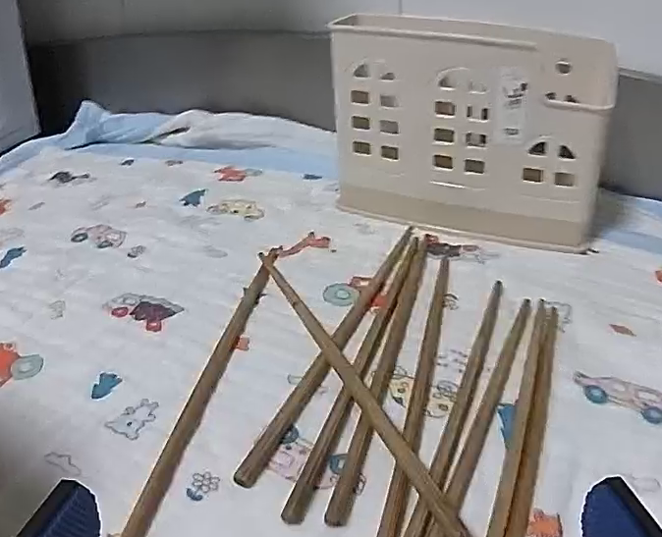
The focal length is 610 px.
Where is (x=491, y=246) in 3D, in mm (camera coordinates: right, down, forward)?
(108, -15, 398)

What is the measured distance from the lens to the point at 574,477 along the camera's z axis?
23.3 cm

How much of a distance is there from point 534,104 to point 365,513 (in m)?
0.267

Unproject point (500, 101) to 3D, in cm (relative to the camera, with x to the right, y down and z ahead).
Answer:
(10.7, -10.7, 36.5)

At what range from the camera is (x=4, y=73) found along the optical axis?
1.936 ft

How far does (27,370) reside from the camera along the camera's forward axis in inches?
11.94

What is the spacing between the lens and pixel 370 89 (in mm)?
400

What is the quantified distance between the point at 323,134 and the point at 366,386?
322 millimetres

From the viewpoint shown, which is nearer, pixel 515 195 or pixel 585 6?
pixel 515 195

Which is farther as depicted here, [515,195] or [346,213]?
[346,213]

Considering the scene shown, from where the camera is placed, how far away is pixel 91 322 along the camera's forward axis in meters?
0.342

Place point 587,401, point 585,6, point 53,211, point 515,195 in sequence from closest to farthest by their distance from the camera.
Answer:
point 587,401 < point 515,195 < point 585,6 < point 53,211

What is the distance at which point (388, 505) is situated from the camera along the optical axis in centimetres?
22.5

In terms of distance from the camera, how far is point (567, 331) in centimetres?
32.2

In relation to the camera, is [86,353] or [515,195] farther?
[515,195]

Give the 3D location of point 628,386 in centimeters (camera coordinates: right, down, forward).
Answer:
(15.3, 5.8, 28.0)

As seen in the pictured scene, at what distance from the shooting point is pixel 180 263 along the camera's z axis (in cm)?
39.8

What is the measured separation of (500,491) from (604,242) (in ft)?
0.818

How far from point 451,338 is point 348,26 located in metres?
0.216

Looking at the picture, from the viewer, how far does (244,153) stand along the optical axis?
0.563 m

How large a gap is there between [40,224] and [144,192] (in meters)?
0.094

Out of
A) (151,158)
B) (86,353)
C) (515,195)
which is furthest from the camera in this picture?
(151,158)

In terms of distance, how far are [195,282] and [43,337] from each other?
102 mm
